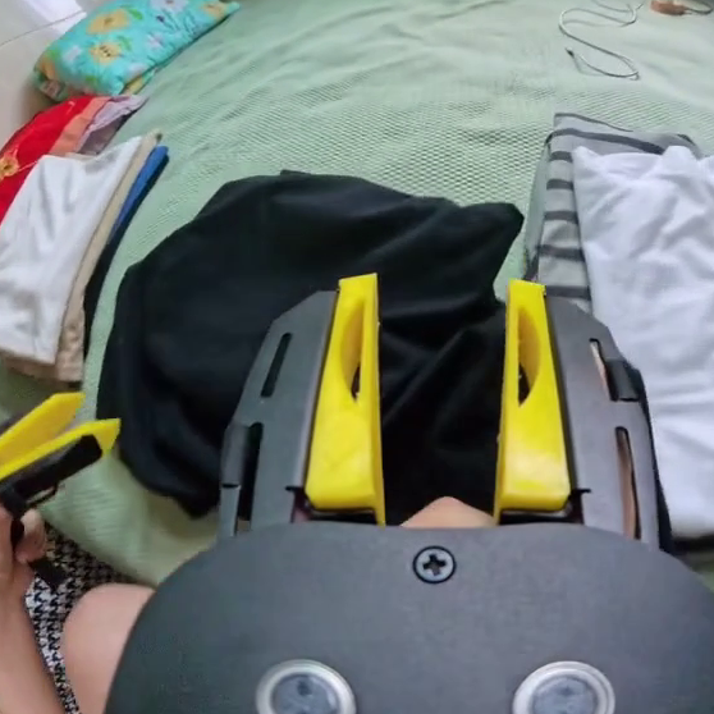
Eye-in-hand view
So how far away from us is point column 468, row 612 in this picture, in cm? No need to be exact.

4 cm.

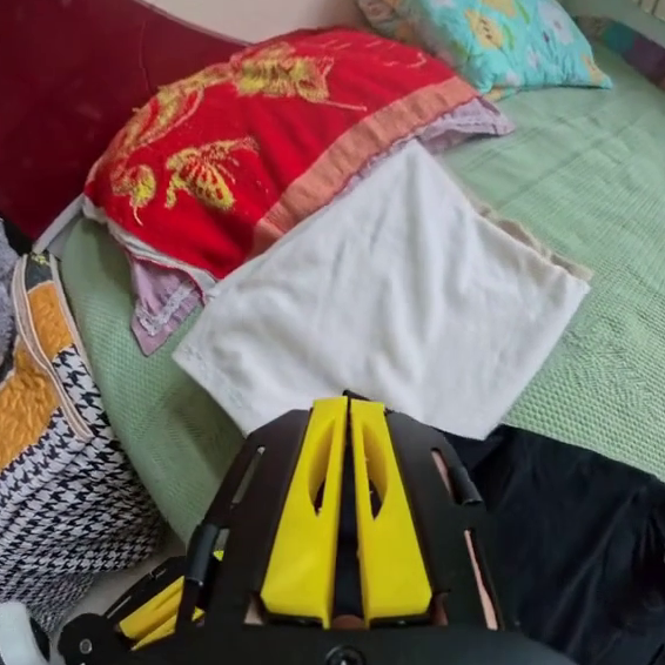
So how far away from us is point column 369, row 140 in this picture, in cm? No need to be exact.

38 cm.

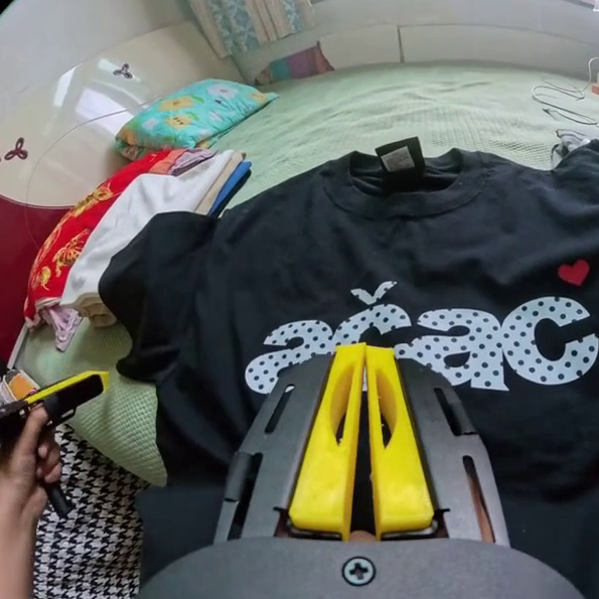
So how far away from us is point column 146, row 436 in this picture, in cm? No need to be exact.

28 cm.

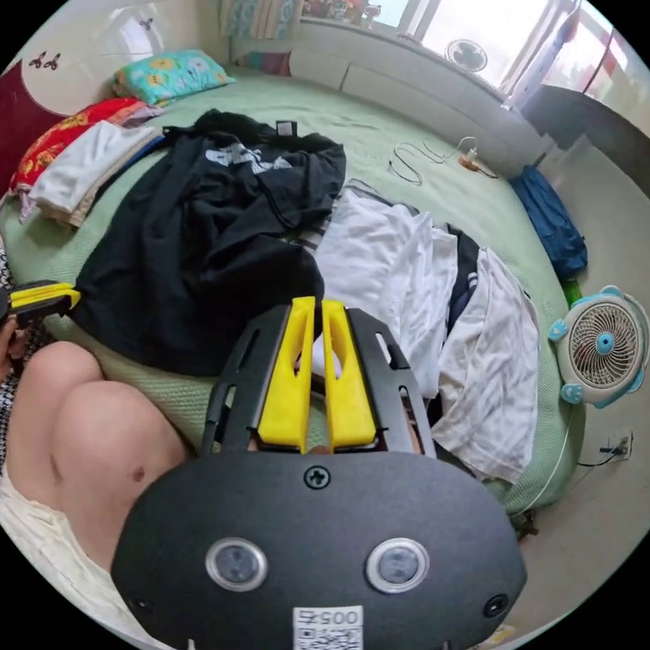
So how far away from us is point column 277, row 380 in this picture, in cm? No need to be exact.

8 cm.

